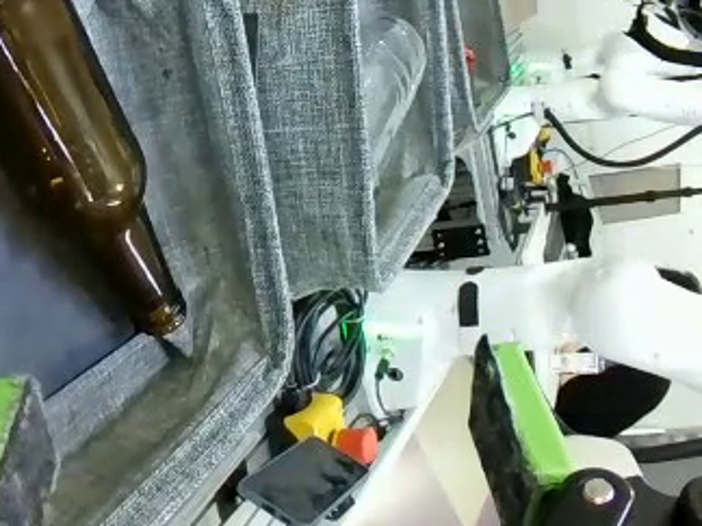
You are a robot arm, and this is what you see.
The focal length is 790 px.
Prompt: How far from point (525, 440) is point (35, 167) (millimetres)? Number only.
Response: 237

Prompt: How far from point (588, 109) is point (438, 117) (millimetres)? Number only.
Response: 1419

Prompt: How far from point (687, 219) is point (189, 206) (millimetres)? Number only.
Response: 3309

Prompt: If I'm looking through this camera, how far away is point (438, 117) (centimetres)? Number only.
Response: 69.0

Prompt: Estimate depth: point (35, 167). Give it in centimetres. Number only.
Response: 29.0

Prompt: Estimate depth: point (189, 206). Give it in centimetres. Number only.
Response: 39.9

